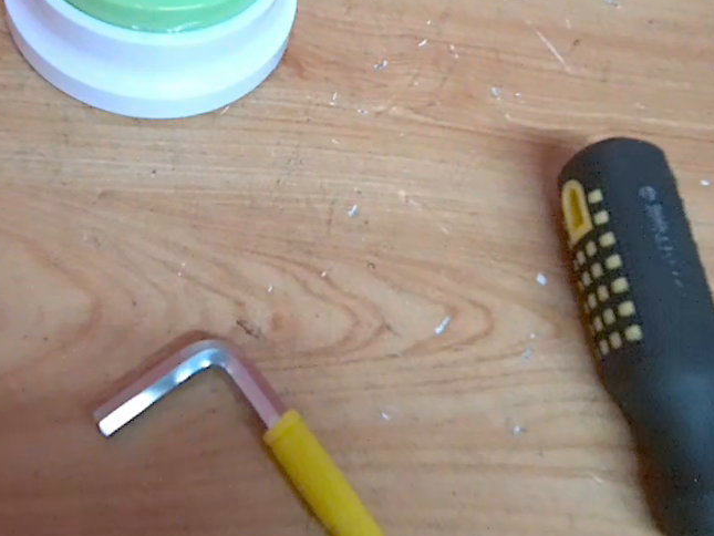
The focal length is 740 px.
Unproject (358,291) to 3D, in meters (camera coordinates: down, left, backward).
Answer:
(0.005, 0.001, -0.196)

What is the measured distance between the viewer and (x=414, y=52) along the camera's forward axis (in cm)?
23.9

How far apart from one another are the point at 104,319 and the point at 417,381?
7.8cm

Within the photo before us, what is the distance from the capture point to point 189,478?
164 millimetres

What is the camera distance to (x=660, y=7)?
0.28 m

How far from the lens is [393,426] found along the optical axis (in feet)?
0.60

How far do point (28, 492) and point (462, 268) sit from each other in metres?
0.12

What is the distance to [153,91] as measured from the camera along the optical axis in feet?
0.63

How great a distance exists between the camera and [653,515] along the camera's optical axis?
0.19m

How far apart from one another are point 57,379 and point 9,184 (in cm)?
5.2

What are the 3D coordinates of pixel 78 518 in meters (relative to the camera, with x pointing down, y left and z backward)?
(0.049, 0.059, -0.154)

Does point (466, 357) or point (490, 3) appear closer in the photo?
point (466, 357)

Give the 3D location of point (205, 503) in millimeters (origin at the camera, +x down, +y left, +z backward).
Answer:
(47, 34, -163)

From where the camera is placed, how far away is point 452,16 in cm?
25.2

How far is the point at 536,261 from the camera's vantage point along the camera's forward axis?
21.6 cm

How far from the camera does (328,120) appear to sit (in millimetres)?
217

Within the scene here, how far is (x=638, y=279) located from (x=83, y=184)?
14.0cm

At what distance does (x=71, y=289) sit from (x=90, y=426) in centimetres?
3.2

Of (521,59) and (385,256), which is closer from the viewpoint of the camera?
(385,256)

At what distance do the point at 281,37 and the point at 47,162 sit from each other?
74mm
